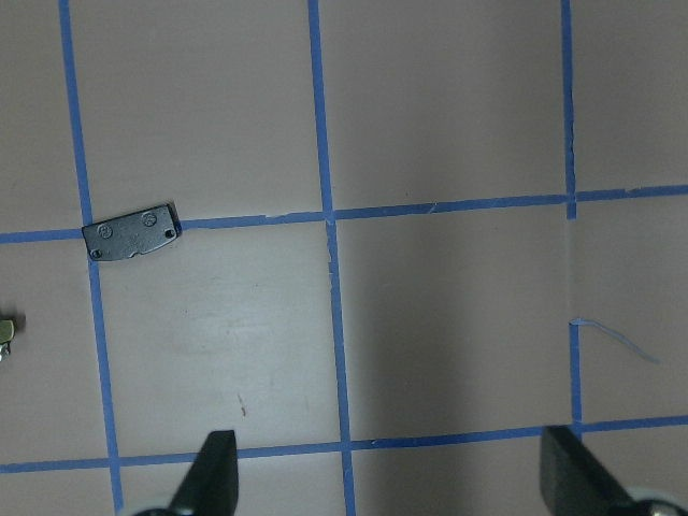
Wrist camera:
what's the real distance point (57,45) to point (202,283)
A rough figure will do. 27 cm
Say the depth of point (202,283). A rough figure will do. 50 cm
Give an estimate of the distance between point (375,169) and point (629,212). A rough figure will do. 26 cm
Determine whether point (458,38) is located at a distance greater than 70 cm from the camera. No
So how far is point (540,92) from point (83,286)? A rough figure will do. 49 cm
